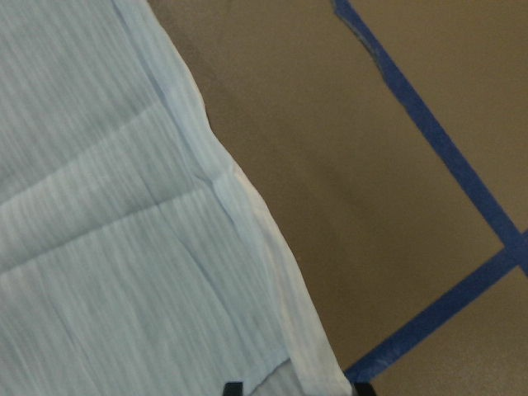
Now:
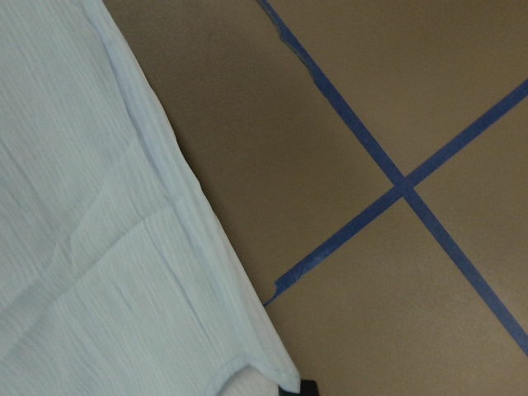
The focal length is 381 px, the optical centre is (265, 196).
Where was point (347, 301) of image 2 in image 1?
out of view
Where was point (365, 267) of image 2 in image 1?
[458, 381]
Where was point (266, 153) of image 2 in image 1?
[305, 182]
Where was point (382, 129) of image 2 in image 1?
[485, 158]
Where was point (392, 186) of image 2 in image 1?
[502, 247]
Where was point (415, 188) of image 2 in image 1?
out of view
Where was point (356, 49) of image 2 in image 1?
[447, 38]
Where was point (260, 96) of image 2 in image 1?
[300, 94]
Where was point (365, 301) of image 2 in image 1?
out of view
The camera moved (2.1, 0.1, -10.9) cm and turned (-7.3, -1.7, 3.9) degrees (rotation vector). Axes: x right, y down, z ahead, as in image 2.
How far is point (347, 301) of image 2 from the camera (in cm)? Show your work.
Same point in image 1: out of view, so can't triangulate
Estimated depth ~ 28.4 cm
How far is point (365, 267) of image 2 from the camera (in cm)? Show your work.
Same point in image 1: (458, 381)
Lens distortion: small
Without the rotation = (458, 381) rotated by (7.3, 1.7, -3.9) degrees = (473, 313)
Parallax in x = 473 - 365 = 108 px
Pixels from centre = 473 - 265 = 208 px
Depth = (focal length * move right - pixels from centre * move ahead) / parallax = (381 * 2.1 - 208 * (-10.9)) / 108 = (800.1 - (-2267.2)) / 108 = 3067.3 / 108 = 28.4 cm
